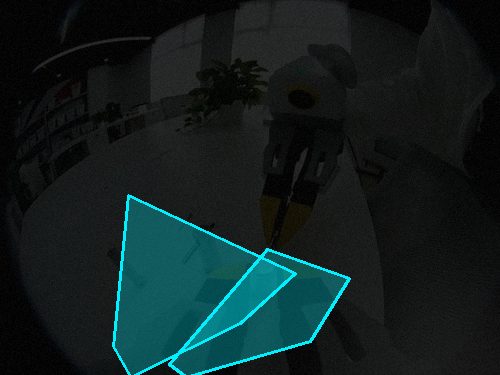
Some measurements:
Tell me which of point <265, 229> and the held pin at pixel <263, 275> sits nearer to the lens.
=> The held pin at pixel <263, 275>
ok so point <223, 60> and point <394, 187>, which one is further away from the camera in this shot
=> Point <223, 60>
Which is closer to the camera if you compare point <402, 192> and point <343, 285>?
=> Point <343, 285>
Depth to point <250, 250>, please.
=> 20.0 cm
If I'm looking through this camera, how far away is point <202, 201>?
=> 27.4 cm
